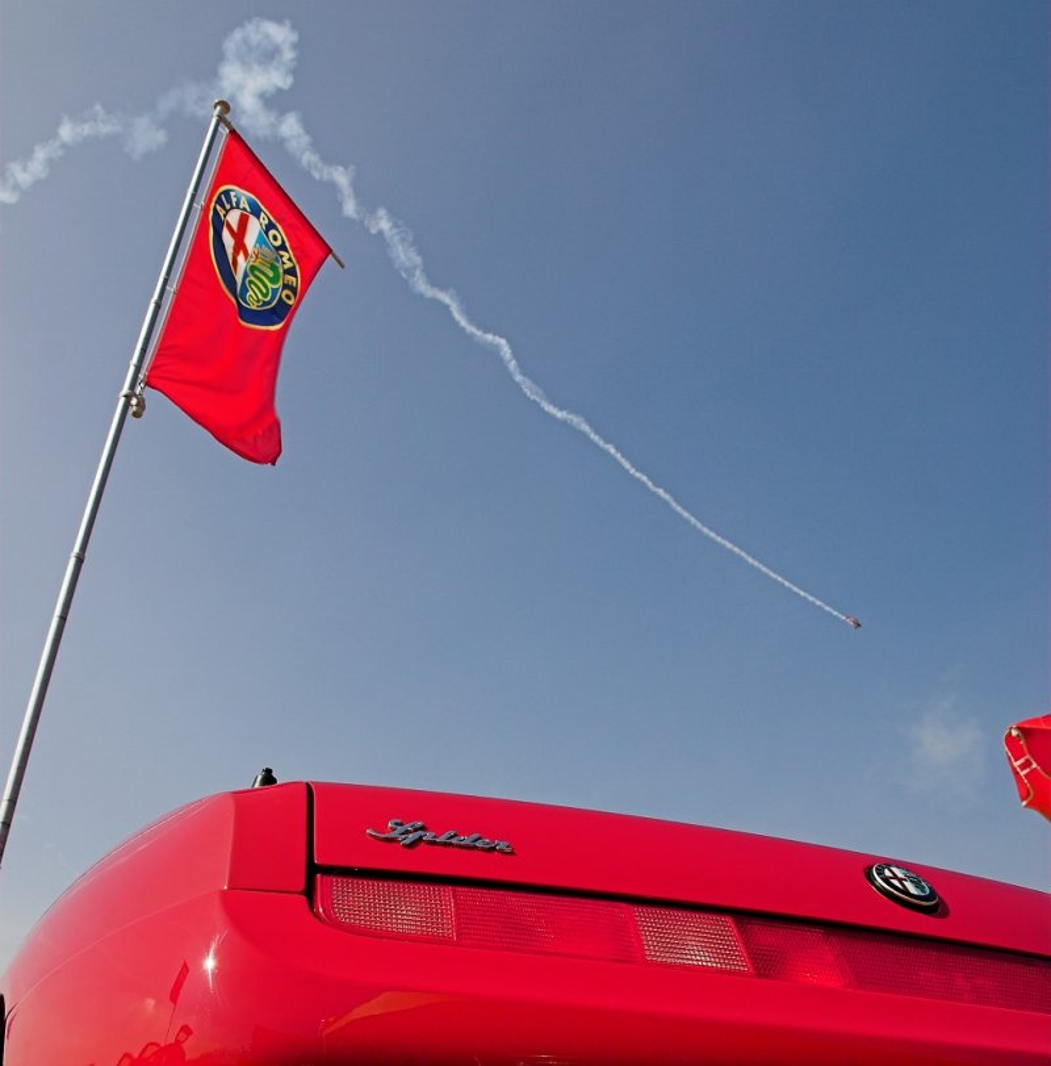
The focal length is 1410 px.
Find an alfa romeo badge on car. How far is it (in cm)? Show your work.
Location: (903, 886)
Opposite edges: (867, 869), (937, 904)
Apparent size = √((937 - 867)² + (904 - 869)²) = 78 px
Real size ≈ 7.2 cm
Distance from the camera = focal length · real size / apparent size = 1410 · 7.2 / 78 = 130.2 cm
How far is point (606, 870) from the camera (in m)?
1.247
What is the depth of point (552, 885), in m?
1.230
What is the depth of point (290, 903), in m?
1.193
